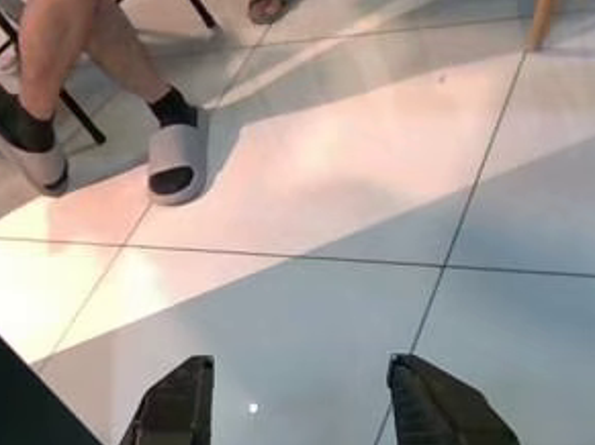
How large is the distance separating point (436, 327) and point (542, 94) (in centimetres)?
42.3

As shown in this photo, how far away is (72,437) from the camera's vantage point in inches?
38.20

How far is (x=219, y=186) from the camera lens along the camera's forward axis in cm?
134.2

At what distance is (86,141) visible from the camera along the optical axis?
158.7 cm

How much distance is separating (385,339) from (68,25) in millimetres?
625

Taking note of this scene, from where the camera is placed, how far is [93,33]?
1.269m

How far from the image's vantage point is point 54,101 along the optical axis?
1.324 meters

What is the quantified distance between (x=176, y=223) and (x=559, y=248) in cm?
58.0

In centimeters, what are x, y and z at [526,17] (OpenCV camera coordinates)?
(35.7, -32.1, 137.2)

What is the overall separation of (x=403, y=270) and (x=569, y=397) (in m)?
0.277

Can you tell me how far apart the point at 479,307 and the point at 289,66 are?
0.683 metres

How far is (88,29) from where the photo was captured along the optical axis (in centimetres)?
121.2

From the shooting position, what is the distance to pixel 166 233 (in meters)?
1.305

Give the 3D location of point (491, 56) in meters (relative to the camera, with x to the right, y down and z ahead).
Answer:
(0.296, -0.254, 1.335)

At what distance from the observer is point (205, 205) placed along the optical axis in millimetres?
1321

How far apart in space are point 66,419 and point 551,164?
69.8 centimetres

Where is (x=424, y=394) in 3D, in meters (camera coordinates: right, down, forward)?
(0.015, 0.021, 0.100)

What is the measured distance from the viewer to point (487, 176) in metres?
1.150
